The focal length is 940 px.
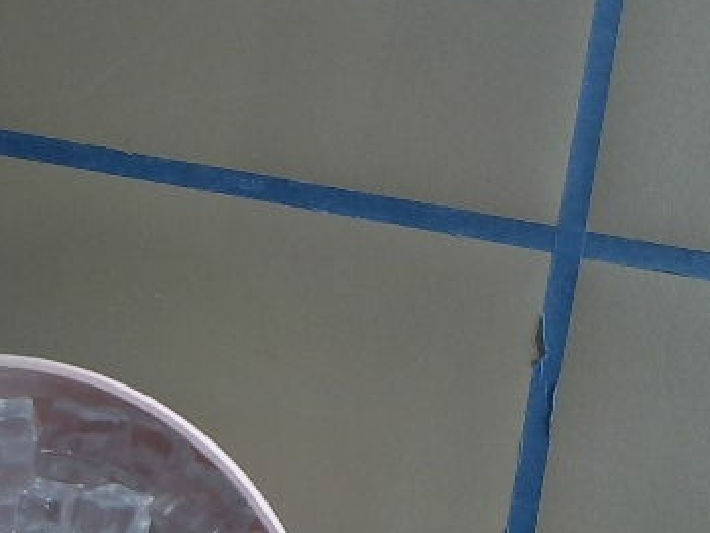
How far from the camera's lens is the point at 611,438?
0.35 meters

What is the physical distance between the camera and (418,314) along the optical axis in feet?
1.17

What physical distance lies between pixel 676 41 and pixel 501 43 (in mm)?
65

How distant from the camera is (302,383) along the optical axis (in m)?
0.36

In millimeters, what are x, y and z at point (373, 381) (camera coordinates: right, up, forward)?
(7, -43, 355)

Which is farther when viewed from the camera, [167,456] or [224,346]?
[224,346]

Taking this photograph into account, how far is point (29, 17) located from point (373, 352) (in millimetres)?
192

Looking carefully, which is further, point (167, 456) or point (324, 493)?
point (324, 493)

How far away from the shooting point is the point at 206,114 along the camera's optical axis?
0.36 meters

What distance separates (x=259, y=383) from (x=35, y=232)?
0.349 feet

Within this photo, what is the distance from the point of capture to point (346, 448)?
354 mm

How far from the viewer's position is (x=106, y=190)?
36.5 cm

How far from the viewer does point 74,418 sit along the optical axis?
31.2cm

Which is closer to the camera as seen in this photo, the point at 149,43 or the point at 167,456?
the point at 167,456

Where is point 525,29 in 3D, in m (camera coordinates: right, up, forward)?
(0.066, 0.091, 0.360)

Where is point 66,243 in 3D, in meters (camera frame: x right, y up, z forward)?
(-0.113, 0.009, 0.364)

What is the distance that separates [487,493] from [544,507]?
0.069 ft

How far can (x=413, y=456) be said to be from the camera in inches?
13.89

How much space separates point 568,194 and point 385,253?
0.07 metres

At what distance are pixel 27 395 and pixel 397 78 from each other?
17.7cm

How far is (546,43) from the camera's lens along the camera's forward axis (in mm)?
359
